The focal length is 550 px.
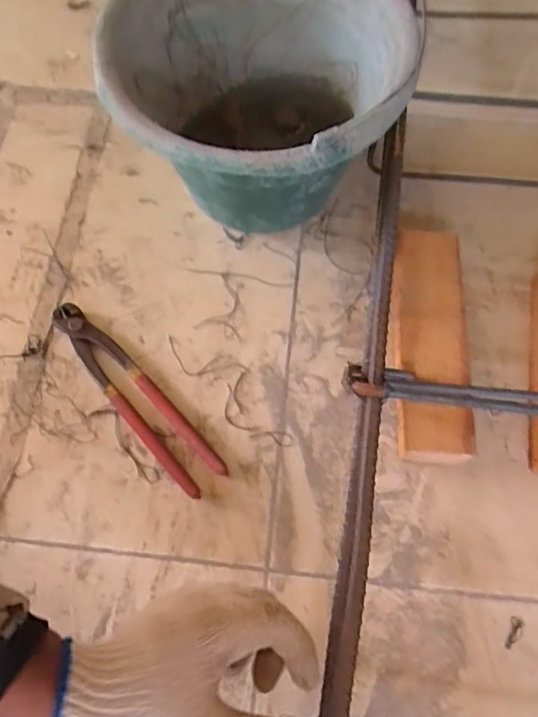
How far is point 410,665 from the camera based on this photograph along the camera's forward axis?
44.1 centimetres

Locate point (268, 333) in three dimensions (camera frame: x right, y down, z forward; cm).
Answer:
(0.0, -2.5, 54.7)

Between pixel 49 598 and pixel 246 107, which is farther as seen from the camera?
pixel 246 107

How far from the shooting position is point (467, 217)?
0.610 meters

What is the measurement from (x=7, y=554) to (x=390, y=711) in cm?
33.7

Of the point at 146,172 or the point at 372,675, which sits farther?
the point at 146,172

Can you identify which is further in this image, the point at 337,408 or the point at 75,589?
the point at 337,408

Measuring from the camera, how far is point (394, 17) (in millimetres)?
479

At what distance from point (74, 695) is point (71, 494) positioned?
21.2 centimetres

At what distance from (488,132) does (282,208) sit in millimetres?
322

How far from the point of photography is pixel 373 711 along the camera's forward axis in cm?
42.9

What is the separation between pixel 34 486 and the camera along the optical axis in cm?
49.5

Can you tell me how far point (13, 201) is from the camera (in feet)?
1.978

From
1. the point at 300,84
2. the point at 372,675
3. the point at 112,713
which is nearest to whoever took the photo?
the point at 112,713

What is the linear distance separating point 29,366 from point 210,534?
0.783ft

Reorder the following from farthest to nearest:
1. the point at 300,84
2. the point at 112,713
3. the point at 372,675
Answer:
the point at 300,84 > the point at 372,675 > the point at 112,713

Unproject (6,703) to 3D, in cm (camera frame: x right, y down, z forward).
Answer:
(-14.3, 18.8, 30.1)

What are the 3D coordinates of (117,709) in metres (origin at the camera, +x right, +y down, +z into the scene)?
(-0.083, 0.193, 0.304)

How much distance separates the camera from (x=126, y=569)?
1.517 feet

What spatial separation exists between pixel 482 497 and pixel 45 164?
577mm

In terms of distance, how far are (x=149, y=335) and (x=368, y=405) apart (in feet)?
0.813

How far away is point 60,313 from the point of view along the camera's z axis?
0.541 meters

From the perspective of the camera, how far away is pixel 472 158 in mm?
664
